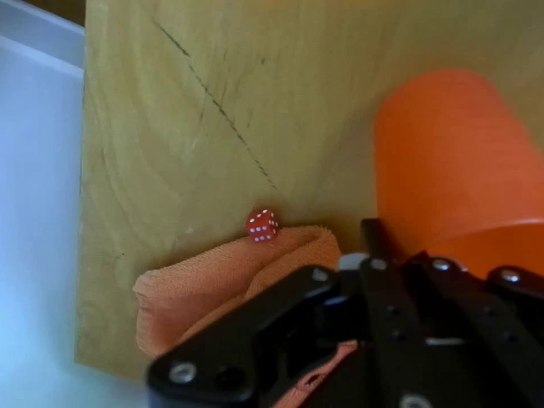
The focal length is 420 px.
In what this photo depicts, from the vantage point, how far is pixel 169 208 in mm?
279

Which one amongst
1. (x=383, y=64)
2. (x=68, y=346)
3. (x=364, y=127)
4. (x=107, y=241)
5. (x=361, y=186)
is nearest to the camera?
(x=383, y=64)

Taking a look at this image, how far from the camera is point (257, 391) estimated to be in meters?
0.090

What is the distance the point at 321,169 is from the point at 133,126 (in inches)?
4.38

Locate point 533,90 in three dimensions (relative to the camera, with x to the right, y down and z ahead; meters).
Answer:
(0.123, -0.054, 0.187)

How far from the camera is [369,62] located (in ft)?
0.647

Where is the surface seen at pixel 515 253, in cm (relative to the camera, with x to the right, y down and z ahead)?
(10.4, 2.1, 16.9)

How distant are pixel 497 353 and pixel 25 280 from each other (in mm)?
577

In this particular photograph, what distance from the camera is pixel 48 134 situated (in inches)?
29.84

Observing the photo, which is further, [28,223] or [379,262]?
[28,223]

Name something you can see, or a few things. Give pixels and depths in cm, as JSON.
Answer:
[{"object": "orange cup", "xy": [463, 165], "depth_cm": 14.3}, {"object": "red die", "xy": [262, 224], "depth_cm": 25.2}, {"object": "orange towel", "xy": [225, 295], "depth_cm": 29.5}]

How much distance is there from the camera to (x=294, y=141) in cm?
23.1

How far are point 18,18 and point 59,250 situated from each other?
70.3 cm

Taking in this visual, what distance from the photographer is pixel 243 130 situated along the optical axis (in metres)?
0.234

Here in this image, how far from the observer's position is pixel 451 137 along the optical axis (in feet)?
0.502

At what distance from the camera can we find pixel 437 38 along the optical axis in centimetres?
18.4

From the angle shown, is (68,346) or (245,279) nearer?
(245,279)

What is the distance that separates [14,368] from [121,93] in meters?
0.371
